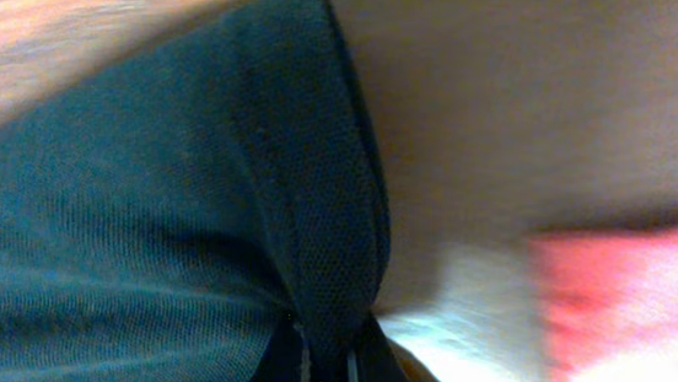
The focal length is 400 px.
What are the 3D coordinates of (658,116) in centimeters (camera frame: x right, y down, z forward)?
(6.4, -1.5, 8.1)

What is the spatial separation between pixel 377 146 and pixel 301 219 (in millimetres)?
24

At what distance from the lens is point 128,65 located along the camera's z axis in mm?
89

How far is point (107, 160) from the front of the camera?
9.3 cm

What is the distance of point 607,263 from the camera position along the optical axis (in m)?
0.09

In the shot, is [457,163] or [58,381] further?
[58,381]

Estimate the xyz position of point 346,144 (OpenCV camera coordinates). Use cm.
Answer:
(0.2, -1.0, 8.7)

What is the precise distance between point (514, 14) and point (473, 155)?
0.096ft

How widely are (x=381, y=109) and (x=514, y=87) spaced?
2.8 cm

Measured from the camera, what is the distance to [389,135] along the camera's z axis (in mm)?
88

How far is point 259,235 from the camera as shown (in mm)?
93

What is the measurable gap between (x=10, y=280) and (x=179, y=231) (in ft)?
0.17

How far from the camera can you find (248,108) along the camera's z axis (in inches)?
3.47

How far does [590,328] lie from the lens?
9.1 cm

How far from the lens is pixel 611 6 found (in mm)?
78

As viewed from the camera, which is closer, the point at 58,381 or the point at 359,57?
the point at 359,57

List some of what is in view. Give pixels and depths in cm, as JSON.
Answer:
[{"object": "dark hem", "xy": [331, 249], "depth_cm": 9.0}]
